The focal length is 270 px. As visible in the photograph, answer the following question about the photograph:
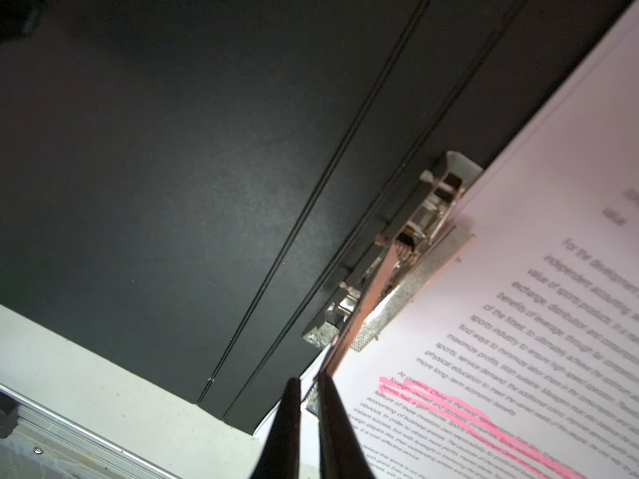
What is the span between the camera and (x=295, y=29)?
2.99 inches

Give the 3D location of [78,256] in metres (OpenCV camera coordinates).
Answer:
(-0.121, 0.008, 0.130)

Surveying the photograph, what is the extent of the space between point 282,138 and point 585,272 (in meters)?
0.115

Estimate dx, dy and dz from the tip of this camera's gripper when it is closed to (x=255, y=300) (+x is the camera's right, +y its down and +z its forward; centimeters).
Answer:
(-2.6, -2.3, 3.3)

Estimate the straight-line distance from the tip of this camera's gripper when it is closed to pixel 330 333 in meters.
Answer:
0.038

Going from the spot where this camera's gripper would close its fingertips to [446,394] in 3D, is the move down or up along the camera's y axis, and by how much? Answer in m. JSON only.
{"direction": "down", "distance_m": 0.023}

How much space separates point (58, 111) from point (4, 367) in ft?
0.763

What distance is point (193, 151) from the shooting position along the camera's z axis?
9.7 cm

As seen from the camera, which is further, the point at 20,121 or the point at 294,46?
the point at 20,121

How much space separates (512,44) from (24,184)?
0.188 m

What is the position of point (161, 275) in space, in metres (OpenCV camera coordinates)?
(-0.077, 0.016, 0.128)

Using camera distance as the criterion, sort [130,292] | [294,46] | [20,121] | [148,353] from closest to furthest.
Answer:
[294,46] < [20,121] < [130,292] < [148,353]

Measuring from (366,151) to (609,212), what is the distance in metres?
0.078

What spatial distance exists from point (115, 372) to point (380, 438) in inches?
7.09

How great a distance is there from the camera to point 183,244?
0.385ft

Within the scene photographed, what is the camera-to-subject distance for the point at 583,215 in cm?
9.0

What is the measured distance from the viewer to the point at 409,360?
13.2 centimetres

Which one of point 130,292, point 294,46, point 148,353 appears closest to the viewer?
point 294,46

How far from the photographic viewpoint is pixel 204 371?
0.160 metres

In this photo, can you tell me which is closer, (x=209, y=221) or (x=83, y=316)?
(x=209, y=221)

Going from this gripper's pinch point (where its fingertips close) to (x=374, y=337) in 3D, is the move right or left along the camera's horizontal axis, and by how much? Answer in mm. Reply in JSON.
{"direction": "right", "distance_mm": 31}

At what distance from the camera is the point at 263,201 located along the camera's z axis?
102 millimetres

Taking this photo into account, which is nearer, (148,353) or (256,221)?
(256,221)

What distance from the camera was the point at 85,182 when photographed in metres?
0.109

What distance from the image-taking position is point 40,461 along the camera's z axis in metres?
0.280

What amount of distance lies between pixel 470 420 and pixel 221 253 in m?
0.152

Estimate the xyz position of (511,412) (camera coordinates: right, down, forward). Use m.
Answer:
(0.095, 0.080, 0.138)
